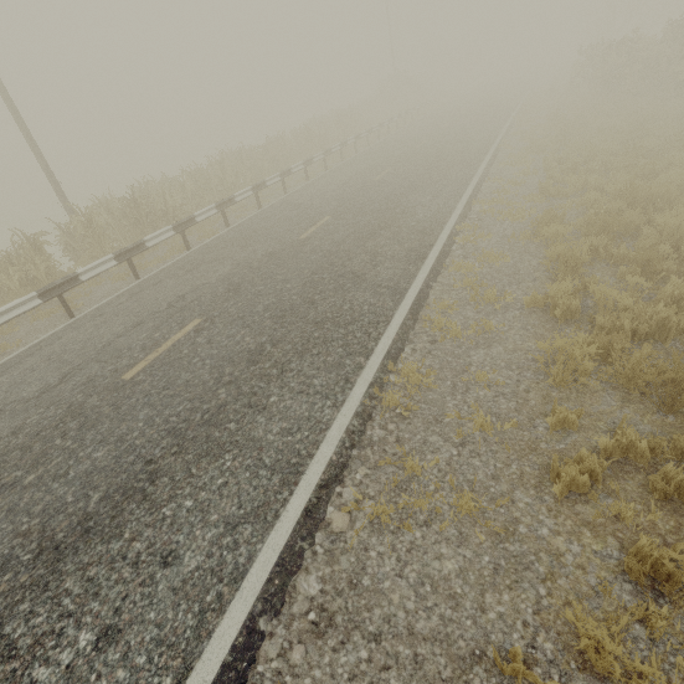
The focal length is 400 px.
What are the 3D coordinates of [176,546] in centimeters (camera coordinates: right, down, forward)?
(-152, 187, 368)

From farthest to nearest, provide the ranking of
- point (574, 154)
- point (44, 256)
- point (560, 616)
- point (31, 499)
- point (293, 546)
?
point (574, 154) > point (44, 256) > point (31, 499) > point (293, 546) > point (560, 616)

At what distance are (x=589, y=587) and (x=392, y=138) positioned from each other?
24.8 metres

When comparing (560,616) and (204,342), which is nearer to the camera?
(560,616)

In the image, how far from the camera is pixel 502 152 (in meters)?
15.9

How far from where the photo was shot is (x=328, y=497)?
13.2 feet

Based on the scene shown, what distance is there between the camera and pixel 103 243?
11477mm

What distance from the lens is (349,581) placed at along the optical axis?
3.40m

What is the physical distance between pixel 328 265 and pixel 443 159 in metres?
10.0

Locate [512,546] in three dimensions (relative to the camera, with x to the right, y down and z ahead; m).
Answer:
(1.42, 1.70, 3.42)

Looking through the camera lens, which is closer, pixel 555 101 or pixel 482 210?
pixel 482 210

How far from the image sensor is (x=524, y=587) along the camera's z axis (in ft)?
10.4

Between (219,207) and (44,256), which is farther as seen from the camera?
(219,207)

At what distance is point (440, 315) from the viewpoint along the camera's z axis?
20.5ft

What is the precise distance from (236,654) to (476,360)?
4146 mm

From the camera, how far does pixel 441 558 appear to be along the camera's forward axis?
3.44m

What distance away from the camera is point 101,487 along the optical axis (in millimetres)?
4360

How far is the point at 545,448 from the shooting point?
4152 millimetres

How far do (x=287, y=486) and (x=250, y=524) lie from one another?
50 cm

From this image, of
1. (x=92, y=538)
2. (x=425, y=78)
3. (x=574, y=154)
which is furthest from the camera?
(x=425, y=78)

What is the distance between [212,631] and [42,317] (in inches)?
374

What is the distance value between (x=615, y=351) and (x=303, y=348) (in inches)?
161
